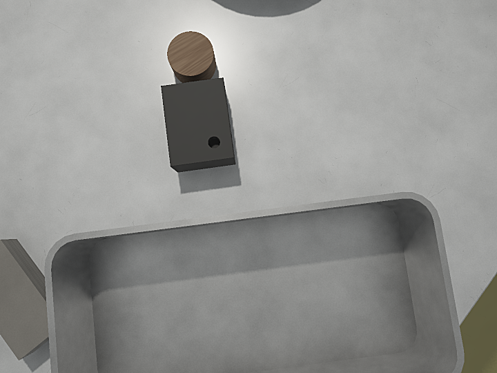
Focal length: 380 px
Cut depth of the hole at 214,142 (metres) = 0.009
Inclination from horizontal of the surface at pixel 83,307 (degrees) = 90
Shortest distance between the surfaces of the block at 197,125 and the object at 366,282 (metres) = 0.047
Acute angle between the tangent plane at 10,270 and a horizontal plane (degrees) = 0
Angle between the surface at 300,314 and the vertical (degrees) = 90
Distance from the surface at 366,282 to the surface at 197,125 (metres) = 0.201
